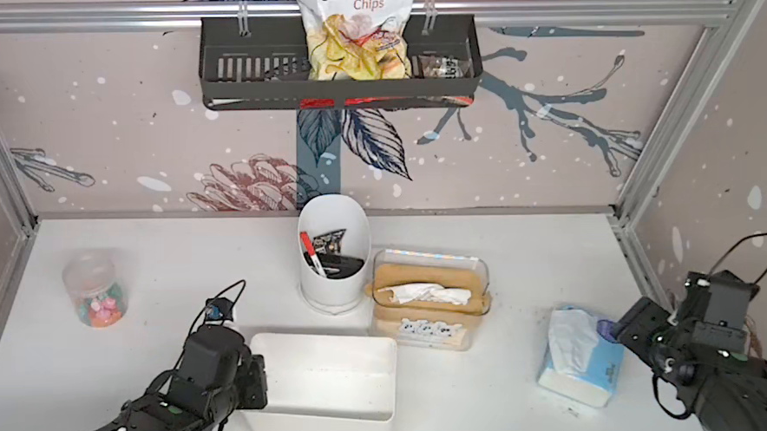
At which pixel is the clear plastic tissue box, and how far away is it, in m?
(418, 299), 0.949 m
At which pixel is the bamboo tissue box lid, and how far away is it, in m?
(469, 277), 1.031 m
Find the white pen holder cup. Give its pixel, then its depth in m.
(333, 230), 1.051 m
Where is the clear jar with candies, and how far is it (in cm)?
(101, 298), 106.6 cm
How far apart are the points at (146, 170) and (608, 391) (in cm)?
88.0
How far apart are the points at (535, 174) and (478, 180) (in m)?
0.114
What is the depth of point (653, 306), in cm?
79.3
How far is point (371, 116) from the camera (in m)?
1.143
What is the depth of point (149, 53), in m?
1.029
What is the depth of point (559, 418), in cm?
96.4
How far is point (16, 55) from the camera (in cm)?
102.1
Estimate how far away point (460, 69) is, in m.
0.915
